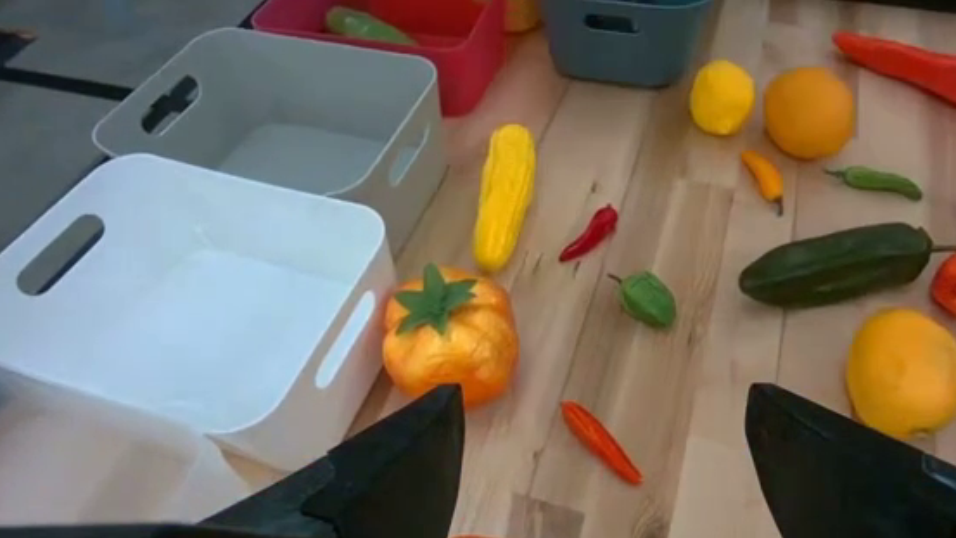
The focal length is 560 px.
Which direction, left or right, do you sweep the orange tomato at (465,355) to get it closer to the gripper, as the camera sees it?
Right
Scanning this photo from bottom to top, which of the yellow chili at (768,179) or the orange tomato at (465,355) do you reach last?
The yellow chili
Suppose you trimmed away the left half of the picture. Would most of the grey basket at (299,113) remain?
No
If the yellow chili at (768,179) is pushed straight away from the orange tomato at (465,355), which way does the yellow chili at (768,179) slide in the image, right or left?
Right
